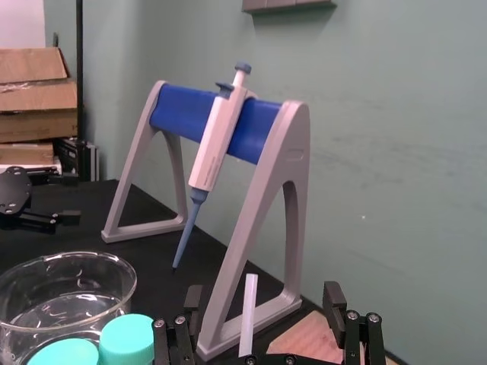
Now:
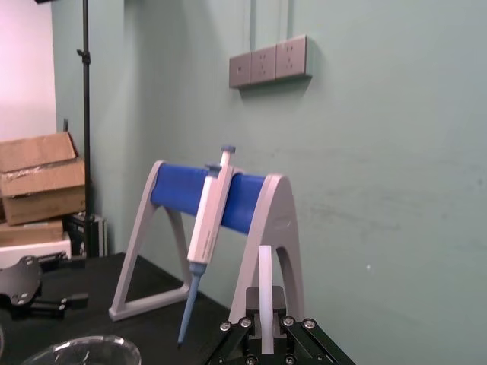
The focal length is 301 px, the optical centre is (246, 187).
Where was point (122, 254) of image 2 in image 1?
[115, 180]
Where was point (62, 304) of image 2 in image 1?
[53, 218]
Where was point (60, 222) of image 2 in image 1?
[50, 145]
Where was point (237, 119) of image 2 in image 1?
[246, 49]
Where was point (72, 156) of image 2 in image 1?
[63, 75]
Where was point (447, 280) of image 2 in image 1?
[440, 236]
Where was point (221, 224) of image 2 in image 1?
[227, 152]
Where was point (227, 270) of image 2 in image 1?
[221, 208]
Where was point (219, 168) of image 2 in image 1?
[231, 88]
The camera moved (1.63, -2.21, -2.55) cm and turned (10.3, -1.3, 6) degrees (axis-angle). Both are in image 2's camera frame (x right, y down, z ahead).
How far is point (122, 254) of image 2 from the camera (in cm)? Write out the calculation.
Match in image 1: (115, 180)
Lens distortion: small
With the camera's turn undone = (115, 180) rotated by (-10.3, 1.3, -6) degrees = (124, 248)
Disparity in y = 248 - 254 = -6 px, too small to triangulate
Estimated depth: about 81.8 cm
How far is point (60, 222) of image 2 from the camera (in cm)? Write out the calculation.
Match in image 1: (50, 145)
Lens distortion: small
With the camera's turn undone = (50, 145) rotated by (-10.3, 1.3, -6) degrees = (60, 219)
Disparity in y = 219 - 222 = -3 px, too small to triangulate
Estimated depth: about 169.7 cm
